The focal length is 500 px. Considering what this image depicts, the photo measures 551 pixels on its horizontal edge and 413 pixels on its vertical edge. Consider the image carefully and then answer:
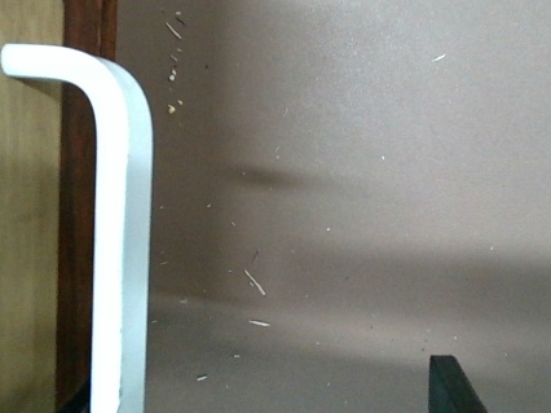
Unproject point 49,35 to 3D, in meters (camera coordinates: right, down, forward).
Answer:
(-0.060, -0.045, 0.135)

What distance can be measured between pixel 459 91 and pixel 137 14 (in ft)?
0.578

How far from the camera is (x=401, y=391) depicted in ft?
0.856

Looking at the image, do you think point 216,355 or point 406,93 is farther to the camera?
point 216,355

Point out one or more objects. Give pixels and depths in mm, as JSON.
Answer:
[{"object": "handle", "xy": [122, 254], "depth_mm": 113}]

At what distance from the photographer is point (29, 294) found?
13.6cm

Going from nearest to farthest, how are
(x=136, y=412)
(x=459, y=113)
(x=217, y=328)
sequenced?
(x=136, y=412)
(x=459, y=113)
(x=217, y=328)

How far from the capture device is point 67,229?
0.149 metres

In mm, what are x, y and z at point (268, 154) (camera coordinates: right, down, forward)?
(-3, -27, 265)

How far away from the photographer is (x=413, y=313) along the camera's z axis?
255mm

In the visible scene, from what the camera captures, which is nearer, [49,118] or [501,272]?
[49,118]

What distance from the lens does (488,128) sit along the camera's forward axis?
0.234 m

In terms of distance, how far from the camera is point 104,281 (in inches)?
4.52

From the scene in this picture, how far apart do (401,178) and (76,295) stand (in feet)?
0.521

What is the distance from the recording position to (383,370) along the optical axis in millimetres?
262

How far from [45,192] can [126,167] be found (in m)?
0.041

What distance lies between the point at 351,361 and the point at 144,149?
0.628 feet

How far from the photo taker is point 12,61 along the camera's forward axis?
0.121 meters
